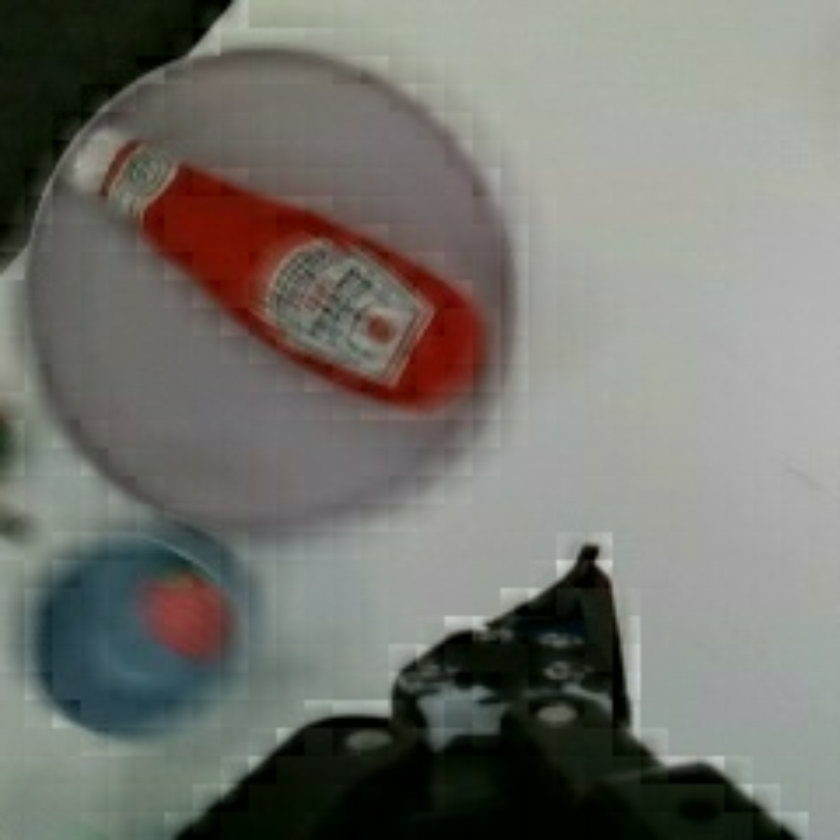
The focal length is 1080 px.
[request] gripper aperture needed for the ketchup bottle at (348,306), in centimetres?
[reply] 6.1
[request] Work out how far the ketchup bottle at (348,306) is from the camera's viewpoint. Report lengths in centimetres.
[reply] 51.5
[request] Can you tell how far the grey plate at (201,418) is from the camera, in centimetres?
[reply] 55.2
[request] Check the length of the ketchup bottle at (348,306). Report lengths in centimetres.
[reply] 22.4
